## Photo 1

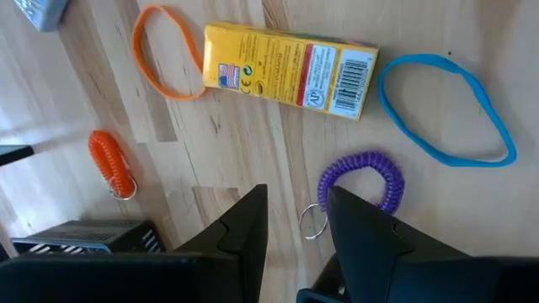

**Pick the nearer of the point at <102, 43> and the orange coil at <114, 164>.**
the point at <102, 43>

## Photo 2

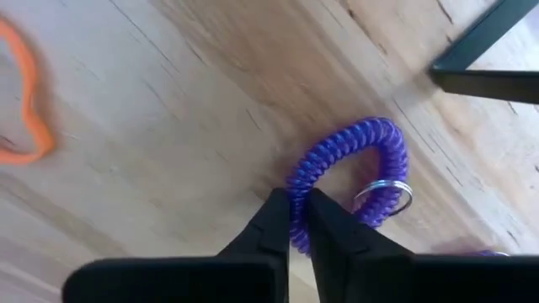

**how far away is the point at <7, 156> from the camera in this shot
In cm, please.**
7.9 cm

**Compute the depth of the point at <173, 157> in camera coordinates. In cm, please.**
8.8 cm

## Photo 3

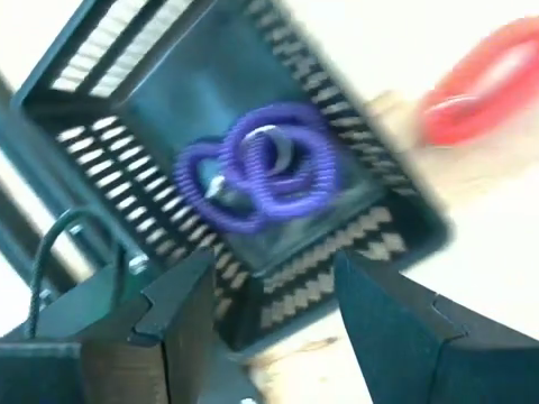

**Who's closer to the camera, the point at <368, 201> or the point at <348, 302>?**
the point at <348, 302>

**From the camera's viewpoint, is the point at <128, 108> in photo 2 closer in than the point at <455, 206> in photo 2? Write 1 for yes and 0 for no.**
1

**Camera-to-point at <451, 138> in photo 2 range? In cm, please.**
10.3 cm

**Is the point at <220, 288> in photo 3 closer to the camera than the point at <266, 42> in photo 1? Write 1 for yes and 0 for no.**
0

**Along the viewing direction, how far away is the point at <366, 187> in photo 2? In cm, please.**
10.1 cm

